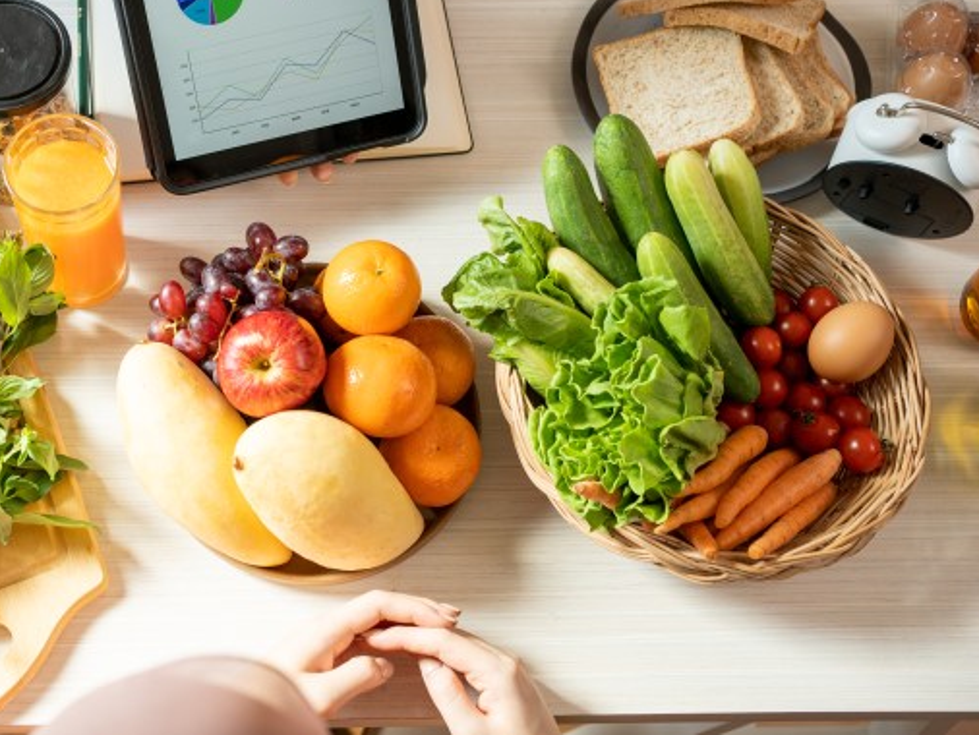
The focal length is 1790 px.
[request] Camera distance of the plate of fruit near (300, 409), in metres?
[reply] I'd say 1.121 metres.
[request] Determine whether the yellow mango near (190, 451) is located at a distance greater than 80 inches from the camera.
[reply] No.
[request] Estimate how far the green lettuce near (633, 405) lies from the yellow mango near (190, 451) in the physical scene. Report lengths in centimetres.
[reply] Estimated: 26.9 centimetres.
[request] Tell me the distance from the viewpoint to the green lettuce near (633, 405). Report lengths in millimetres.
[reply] Roughly 1031 millimetres.
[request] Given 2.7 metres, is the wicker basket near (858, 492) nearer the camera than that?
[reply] Yes.
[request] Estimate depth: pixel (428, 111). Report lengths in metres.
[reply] 1.282 metres, roughly.
